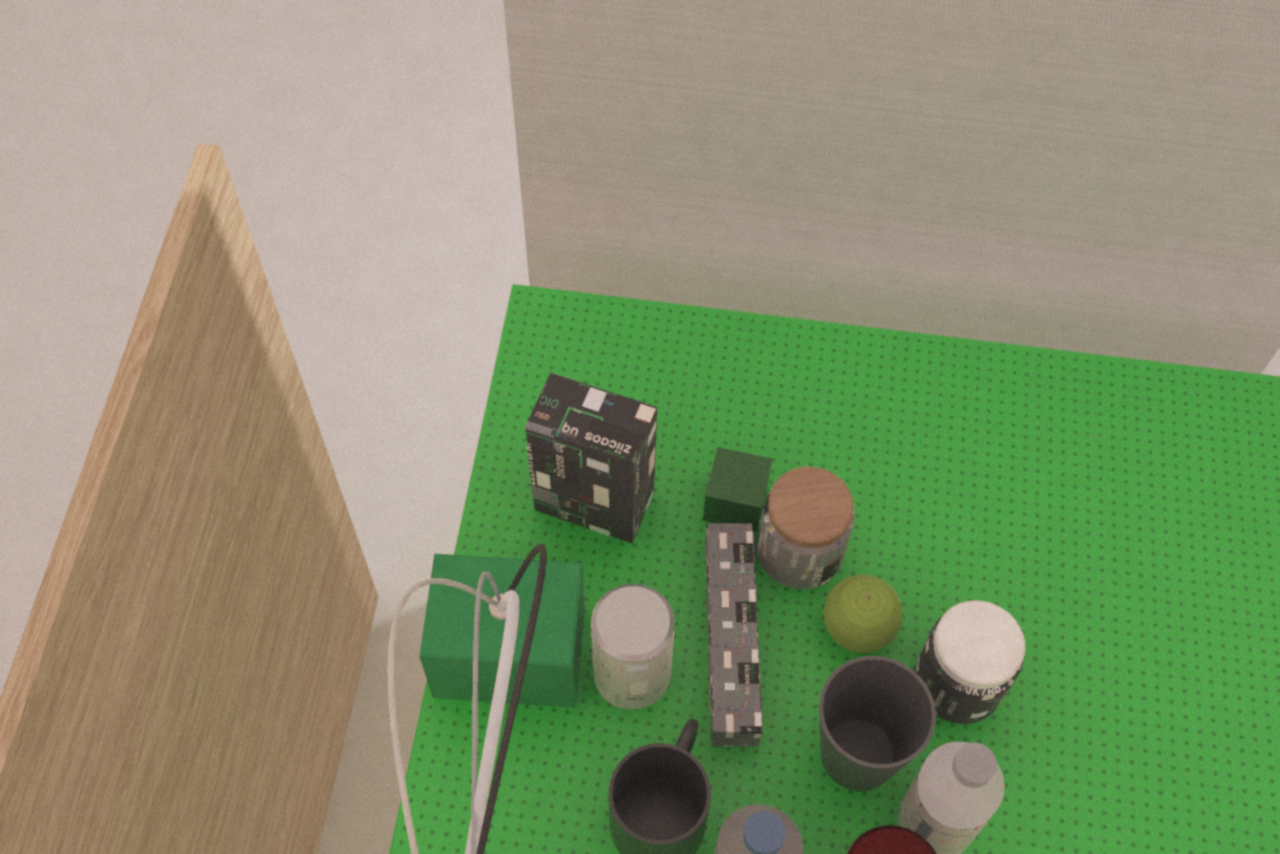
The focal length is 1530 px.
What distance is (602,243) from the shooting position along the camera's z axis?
161.7cm

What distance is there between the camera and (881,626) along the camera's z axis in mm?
1280

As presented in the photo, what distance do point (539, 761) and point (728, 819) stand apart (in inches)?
7.71

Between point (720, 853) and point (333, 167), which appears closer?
point (720, 853)

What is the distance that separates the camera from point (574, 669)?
1237 mm

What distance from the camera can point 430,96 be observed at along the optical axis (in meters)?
2.80

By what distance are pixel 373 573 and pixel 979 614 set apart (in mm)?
1293

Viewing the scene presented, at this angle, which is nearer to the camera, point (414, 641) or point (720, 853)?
point (720, 853)

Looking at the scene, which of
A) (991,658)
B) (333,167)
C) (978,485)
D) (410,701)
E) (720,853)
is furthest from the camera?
(333,167)

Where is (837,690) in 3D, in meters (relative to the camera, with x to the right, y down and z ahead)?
(0.158, 0.211, 1.228)

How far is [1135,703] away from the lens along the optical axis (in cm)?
130.6

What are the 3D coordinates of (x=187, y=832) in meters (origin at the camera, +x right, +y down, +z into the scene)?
(-0.459, 0.411, 1.554)

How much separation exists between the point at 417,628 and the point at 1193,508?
4.091 feet

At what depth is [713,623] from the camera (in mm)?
1294

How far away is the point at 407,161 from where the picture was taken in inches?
107.31

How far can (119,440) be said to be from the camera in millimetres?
1254

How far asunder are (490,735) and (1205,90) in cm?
81.8
